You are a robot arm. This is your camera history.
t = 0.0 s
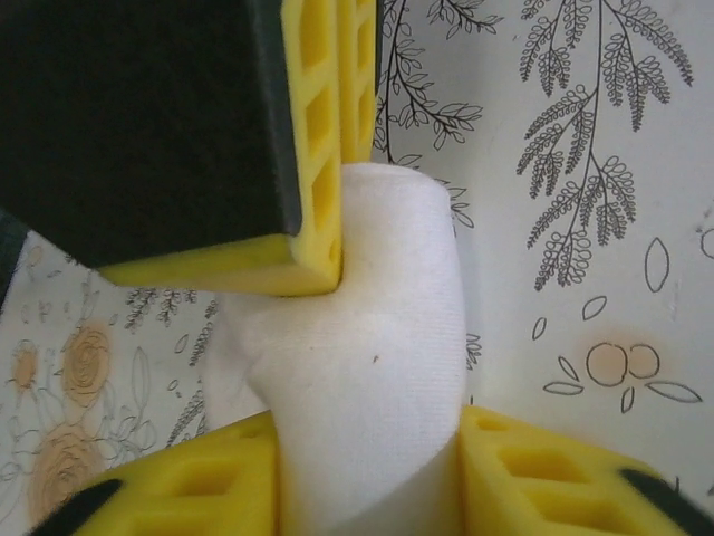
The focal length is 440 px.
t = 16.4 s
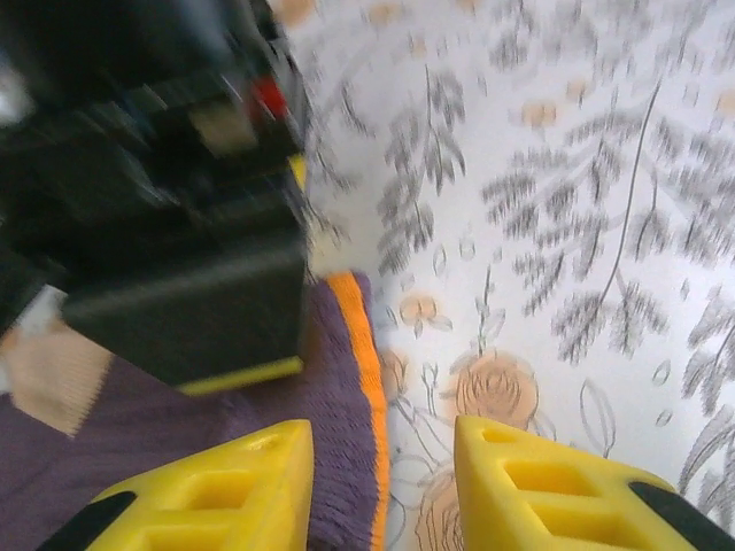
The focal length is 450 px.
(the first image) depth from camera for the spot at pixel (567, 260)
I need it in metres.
0.097

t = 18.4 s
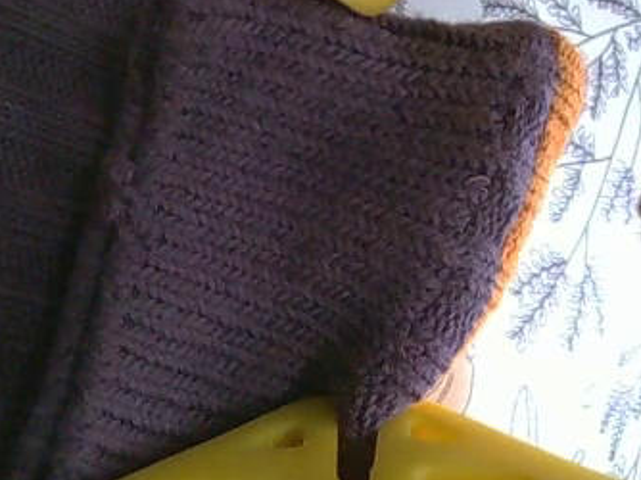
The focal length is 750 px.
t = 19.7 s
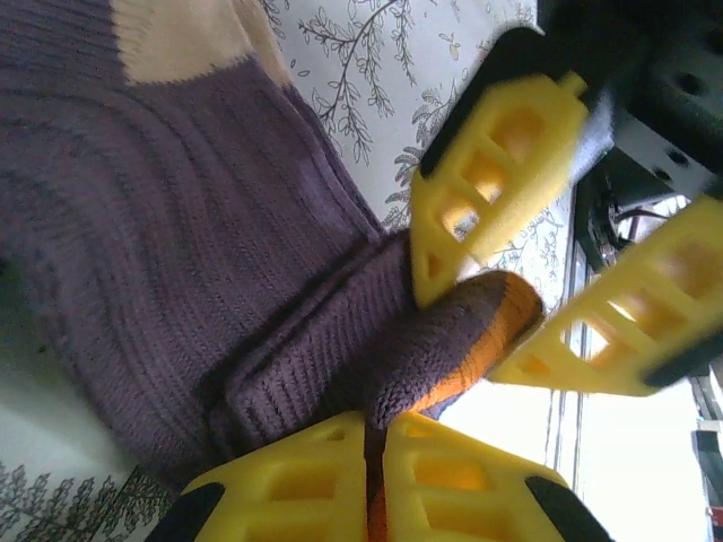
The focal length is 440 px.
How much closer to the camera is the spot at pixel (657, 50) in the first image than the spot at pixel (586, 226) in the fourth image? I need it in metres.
0.240

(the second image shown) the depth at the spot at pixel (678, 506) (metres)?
0.058

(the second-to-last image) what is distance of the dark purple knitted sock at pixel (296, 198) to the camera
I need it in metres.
0.088

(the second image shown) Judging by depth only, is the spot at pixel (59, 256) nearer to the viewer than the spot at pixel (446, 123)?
yes

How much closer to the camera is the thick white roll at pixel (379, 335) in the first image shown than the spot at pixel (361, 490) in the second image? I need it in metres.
0.048

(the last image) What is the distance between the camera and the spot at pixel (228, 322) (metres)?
0.097

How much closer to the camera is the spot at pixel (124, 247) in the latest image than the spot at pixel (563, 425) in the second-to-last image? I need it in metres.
0.075

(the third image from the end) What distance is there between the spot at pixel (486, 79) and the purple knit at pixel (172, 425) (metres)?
0.196

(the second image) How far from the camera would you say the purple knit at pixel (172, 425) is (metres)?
0.162

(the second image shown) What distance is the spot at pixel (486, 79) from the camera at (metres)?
0.204

